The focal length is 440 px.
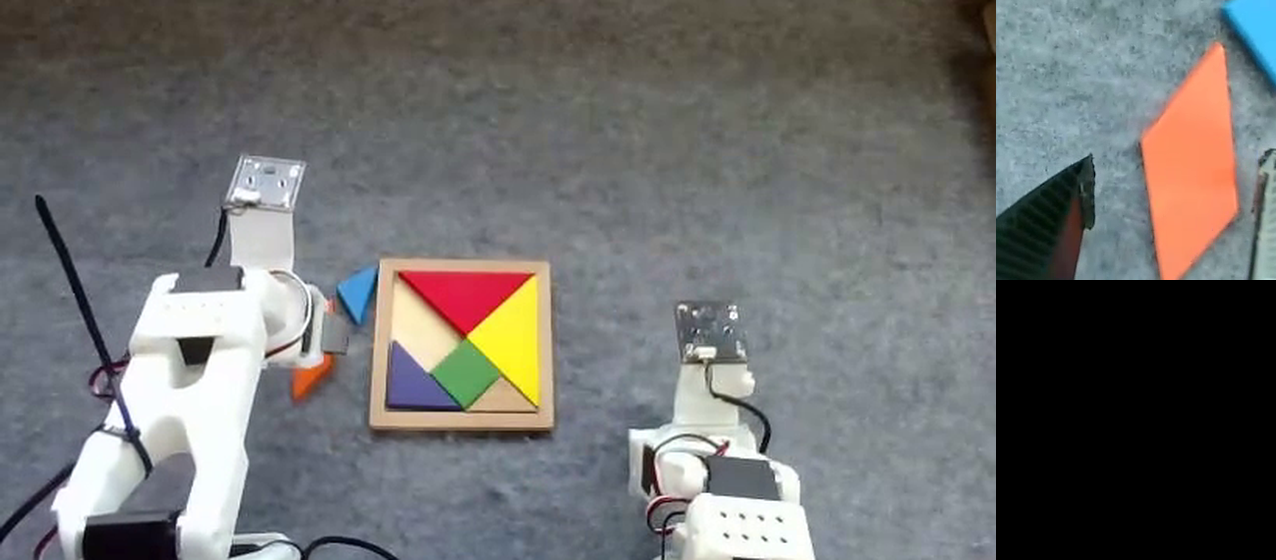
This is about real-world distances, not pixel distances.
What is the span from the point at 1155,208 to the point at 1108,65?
0.045 metres

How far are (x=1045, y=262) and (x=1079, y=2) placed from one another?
71 millimetres

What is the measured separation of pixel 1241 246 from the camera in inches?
5.61

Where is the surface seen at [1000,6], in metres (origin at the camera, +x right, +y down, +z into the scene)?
(-0.039, -0.038, 0.123)

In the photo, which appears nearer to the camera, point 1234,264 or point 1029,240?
point 1029,240

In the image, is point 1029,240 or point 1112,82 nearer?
point 1029,240

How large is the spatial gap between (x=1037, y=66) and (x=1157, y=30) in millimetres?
36

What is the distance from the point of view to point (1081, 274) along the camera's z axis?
14.6 centimetres

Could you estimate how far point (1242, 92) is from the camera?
129mm

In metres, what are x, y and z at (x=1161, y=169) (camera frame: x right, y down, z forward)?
(0.007, 0.009, 0.131)

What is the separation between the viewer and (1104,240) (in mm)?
143

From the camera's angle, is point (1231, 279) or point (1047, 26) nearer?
point (1047, 26)

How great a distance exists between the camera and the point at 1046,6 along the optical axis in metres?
0.123

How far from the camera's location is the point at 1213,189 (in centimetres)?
13.4

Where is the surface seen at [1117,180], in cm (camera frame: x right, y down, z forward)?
(-0.6, 1.2, 13.7)

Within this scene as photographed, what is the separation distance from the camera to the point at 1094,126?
13.3cm

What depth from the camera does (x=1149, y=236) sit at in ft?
0.466

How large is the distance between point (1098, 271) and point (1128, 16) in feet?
0.265

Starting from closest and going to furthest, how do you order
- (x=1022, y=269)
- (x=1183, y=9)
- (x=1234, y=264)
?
1. (x=1022, y=269)
2. (x=1183, y=9)
3. (x=1234, y=264)

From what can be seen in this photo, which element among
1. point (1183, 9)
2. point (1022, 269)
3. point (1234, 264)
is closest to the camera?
point (1022, 269)

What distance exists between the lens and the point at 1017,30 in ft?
0.410

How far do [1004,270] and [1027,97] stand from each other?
57 millimetres

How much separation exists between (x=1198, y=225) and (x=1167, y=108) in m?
0.037
